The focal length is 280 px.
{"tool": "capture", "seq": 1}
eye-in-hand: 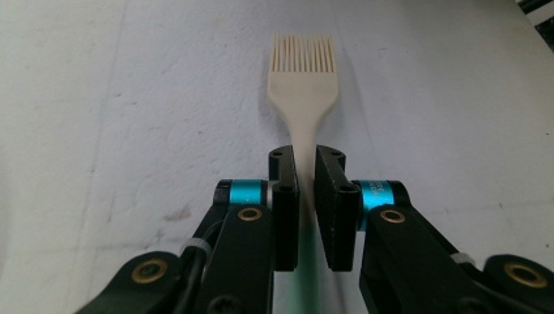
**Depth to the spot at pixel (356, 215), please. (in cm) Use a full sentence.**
Measured from the camera, the spot at pixel (356, 215) is 7.3 centimetres away.

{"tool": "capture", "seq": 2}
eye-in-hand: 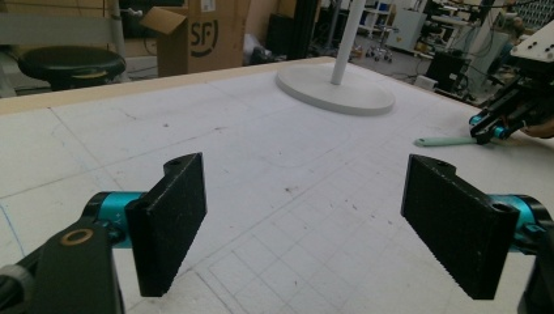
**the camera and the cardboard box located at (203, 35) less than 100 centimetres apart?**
No.

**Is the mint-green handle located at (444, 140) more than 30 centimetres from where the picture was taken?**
Yes.

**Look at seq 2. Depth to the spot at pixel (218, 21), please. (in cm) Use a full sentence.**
Measured from the camera, the spot at pixel (218, 21) is 177.2 centimetres away.

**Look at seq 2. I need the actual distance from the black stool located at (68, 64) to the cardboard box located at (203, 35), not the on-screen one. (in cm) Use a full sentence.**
Between the black stool located at (68, 64) and the cardboard box located at (203, 35), the distance is 91.6 centimetres.

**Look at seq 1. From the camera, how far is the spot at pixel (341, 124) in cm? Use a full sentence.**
Along the camera's viewing axis, the spot at pixel (341, 124) is 13.8 centimetres out.

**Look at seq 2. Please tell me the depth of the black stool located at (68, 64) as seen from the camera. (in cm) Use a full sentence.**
The distance from the camera to the black stool located at (68, 64) is 93.4 centimetres.

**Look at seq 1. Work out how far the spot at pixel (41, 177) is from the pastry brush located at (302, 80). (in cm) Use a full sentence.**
Going straight from the spot at pixel (41, 177) to the pastry brush located at (302, 80) covers 12.2 centimetres.

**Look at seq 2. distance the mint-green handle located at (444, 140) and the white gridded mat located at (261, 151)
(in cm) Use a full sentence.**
From the mint-green handle located at (444, 140) to the white gridded mat located at (261, 151) it is 26.7 centimetres.

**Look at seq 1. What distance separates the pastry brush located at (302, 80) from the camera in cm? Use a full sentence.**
The z-distance from the camera to the pastry brush located at (302, 80) is 12.8 centimetres.

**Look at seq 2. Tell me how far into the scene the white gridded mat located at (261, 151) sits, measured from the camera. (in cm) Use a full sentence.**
Looking through the camera, the white gridded mat located at (261, 151) is about 29.6 centimetres away.

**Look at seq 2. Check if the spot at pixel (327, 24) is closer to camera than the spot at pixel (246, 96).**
No.

